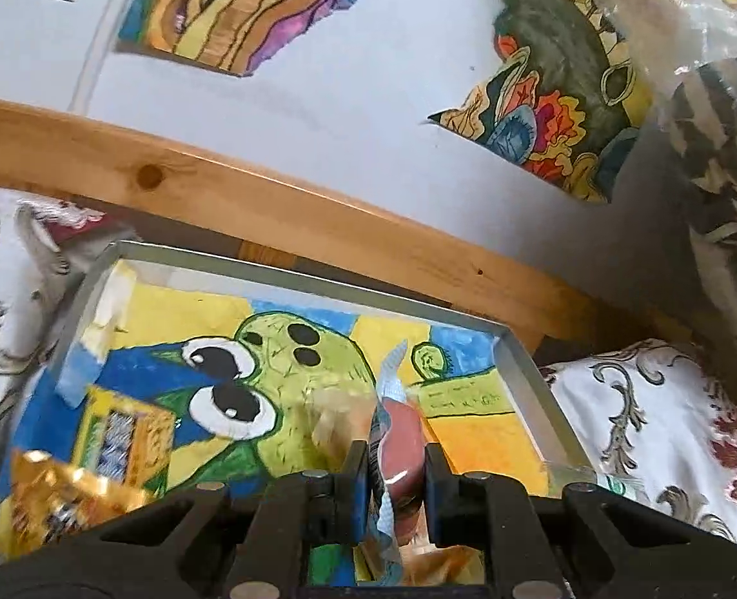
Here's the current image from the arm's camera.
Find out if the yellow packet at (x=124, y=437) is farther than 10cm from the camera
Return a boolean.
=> true
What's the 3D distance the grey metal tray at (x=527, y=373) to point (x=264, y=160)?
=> 29.5cm
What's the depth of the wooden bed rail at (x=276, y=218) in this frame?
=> 36.0cm
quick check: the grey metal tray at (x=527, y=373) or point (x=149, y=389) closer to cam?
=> point (x=149, y=389)
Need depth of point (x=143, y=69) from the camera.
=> 34.3cm
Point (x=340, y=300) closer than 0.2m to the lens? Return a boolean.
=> false
